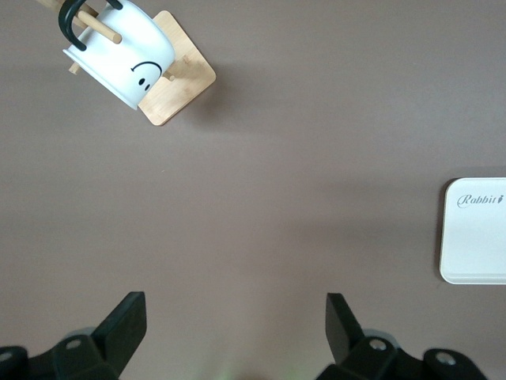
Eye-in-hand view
### Need to align with the white cup: what's my horizontal and vertical correction (inches)? Round it.
left: 5 / up: 7

### Does the TCP fall short of the white cup after 11 inches along its heading? True or false?
False

